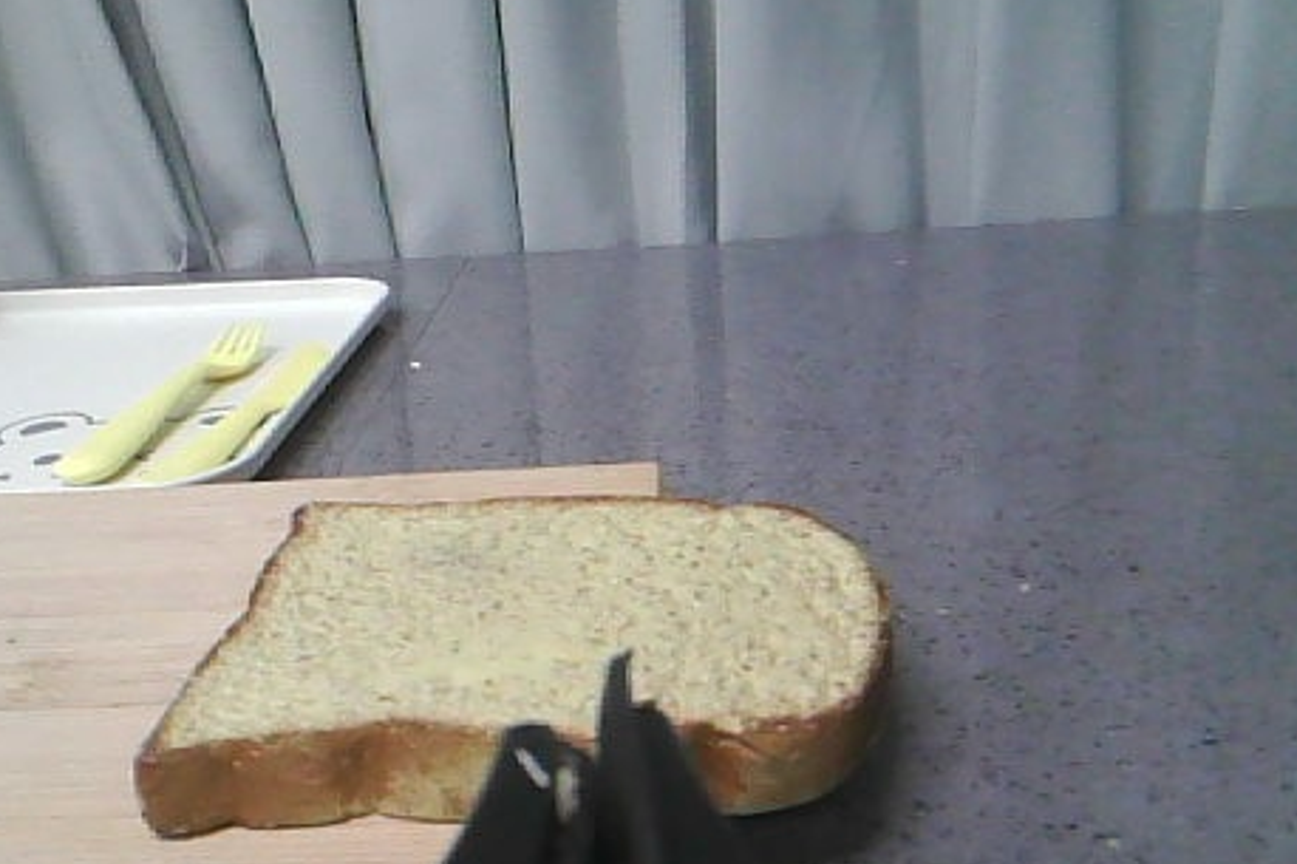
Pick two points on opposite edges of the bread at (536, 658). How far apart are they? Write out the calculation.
Real size ≈ 14.1 cm
Opposite edges: (194, 672), (891, 644)
Size in the image = √((891 - 194)² + (672 - 644)²) = 698 px
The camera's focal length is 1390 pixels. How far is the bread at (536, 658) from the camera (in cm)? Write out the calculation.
Depth = focal length × real size / size in the image = 1390 × 14.1 / 698 = 28.1 cm
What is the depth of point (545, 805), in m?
0.095
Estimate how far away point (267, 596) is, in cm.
31.6
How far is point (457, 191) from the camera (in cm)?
76.7
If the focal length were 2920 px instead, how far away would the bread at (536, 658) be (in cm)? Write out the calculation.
Depth = focal length × real size / size in the image = 2920 × 14.1 / 698 = 59.0 cm
